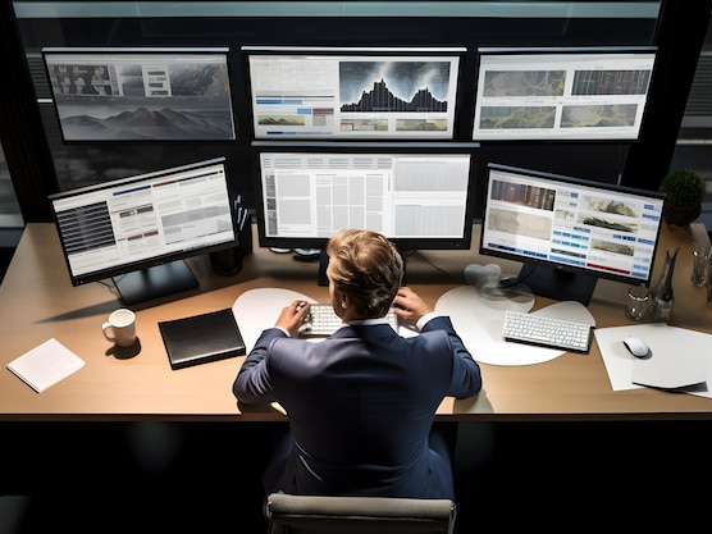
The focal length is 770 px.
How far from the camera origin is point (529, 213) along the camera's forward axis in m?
2.55

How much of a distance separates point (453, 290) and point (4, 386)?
1456 mm

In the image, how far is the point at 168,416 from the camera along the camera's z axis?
2.18m

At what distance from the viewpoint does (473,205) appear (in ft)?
8.51

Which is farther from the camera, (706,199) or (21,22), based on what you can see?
(706,199)

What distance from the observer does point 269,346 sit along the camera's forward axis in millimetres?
2005

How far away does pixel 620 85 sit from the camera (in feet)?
9.25

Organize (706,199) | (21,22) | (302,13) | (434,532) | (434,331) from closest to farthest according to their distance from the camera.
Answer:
(434,532), (434,331), (21,22), (706,199), (302,13)

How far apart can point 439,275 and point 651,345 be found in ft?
2.42

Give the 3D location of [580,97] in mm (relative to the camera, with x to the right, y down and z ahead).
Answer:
(831, -625, 2849)

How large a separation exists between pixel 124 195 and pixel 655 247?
5.57 feet

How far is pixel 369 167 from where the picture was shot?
8.29ft

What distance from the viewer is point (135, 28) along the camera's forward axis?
545cm

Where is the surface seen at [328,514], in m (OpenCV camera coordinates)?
(-0.06, 0.51, 1.60)

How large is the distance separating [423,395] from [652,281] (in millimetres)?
1276

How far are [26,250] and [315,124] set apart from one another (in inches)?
45.9

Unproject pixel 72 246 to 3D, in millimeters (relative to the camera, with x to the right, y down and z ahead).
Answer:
(-905, -65, 2466)

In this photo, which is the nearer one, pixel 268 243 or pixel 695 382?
pixel 695 382

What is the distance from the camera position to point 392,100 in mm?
2798

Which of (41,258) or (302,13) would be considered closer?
(41,258)

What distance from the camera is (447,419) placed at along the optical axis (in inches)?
86.1

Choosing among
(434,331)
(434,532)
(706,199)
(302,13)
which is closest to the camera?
(434,532)

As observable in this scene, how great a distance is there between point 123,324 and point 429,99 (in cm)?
133
